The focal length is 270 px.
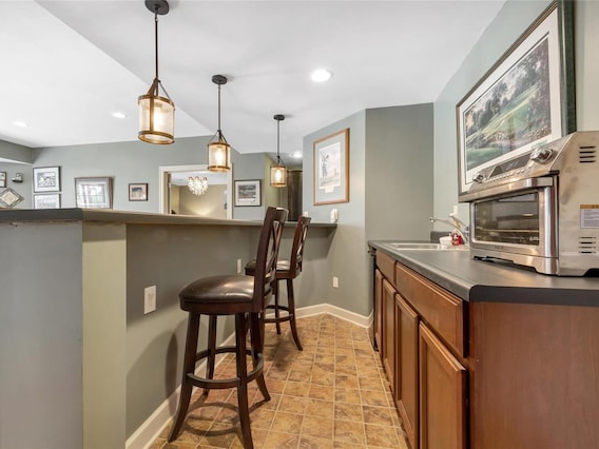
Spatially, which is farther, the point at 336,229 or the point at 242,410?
the point at 336,229

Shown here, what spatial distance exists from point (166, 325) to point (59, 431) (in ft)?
1.95

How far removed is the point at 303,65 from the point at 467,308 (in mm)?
2060

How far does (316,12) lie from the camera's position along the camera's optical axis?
1587mm

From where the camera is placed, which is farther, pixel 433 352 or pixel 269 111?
pixel 269 111

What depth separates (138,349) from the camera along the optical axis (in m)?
1.16

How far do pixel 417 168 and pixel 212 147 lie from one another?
6.66 feet

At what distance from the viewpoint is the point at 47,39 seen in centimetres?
189

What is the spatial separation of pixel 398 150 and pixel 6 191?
659 cm

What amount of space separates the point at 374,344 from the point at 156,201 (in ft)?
13.1

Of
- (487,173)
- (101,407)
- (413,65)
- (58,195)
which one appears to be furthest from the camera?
(58,195)

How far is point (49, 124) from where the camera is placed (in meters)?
3.62

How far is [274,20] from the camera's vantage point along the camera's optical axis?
1.65 m

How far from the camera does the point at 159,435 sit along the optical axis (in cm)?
127

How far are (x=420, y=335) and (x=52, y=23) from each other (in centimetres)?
287

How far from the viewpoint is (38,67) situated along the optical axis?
2254 millimetres

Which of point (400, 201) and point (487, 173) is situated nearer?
point (487, 173)

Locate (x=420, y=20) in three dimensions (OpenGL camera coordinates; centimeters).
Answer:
(72, 123, -167)

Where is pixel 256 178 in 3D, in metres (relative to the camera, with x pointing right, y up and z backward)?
(-0.73, 0.77, -4.52)

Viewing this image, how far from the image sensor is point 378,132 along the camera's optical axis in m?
2.78

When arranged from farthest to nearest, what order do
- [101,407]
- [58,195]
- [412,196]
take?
[58,195] > [412,196] > [101,407]

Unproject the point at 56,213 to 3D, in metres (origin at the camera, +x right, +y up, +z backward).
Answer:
(-0.71, 0.03, -0.74)

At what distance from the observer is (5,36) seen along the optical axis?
1.86m
